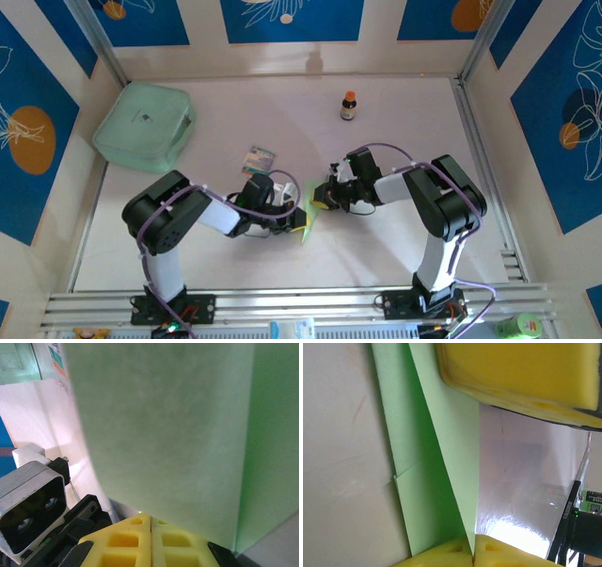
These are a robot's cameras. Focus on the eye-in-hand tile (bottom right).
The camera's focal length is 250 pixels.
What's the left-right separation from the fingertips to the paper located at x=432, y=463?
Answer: Should be 13 mm to the left.
